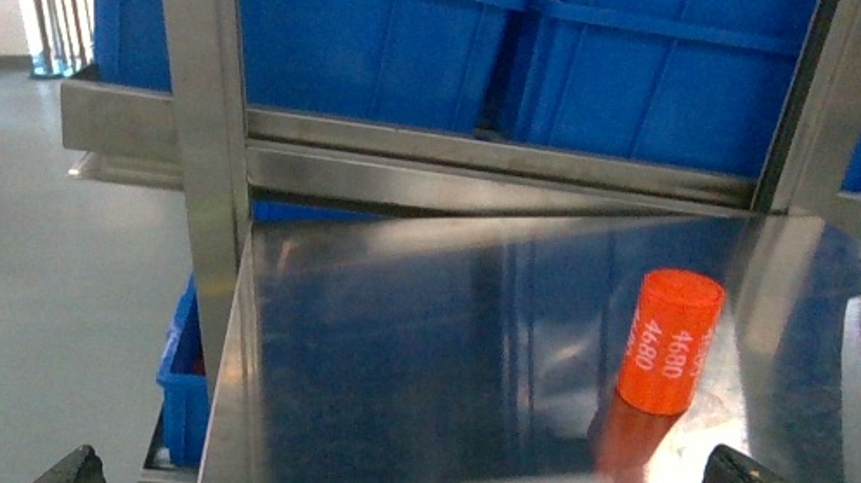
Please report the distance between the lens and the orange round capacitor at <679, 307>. I'd estimate 40.8 cm.
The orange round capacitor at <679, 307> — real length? About 9.1 cm.
